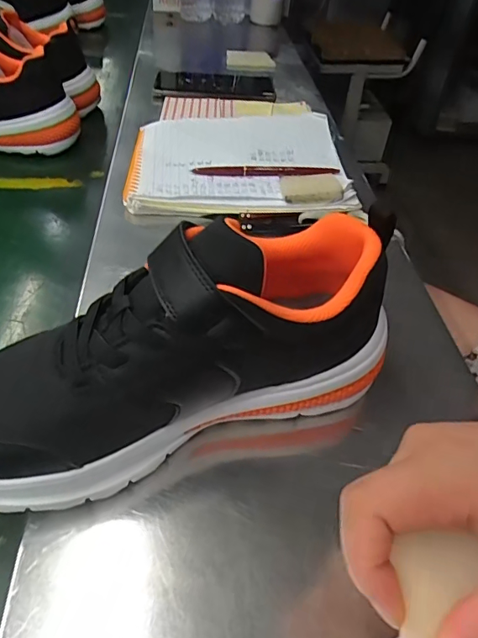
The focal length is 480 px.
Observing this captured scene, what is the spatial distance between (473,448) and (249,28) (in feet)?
3.03

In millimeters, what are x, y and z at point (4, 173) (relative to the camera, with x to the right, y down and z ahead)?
(-275, -171, 544)

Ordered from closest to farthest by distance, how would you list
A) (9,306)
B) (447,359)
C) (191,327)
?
(191,327) → (447,359) → (9,306)

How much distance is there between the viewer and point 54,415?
0.681ft

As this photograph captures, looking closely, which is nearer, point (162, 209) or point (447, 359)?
point (447, 359)

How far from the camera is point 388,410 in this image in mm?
305

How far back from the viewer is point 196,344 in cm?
20.7

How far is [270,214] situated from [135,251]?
122 mm

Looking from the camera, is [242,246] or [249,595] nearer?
[242,246]

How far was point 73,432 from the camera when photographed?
0.21 meters

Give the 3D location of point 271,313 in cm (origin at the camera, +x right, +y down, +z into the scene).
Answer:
(1.4, -0.2, 21.0)

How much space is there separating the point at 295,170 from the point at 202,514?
0.33 m

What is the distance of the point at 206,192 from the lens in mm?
431

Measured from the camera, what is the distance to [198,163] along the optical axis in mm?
467

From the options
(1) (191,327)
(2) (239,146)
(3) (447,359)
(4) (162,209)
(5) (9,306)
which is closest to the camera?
(1) (191,327)

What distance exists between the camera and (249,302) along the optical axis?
20.3cm

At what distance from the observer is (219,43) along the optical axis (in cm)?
90.8

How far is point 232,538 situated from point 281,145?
378 mm

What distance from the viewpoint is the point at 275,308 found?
0.697ft

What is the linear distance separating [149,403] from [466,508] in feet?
0.42

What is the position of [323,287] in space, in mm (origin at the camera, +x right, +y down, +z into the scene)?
(51, -19, 294)

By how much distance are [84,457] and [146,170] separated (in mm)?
311

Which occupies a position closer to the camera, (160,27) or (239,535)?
(239,535)
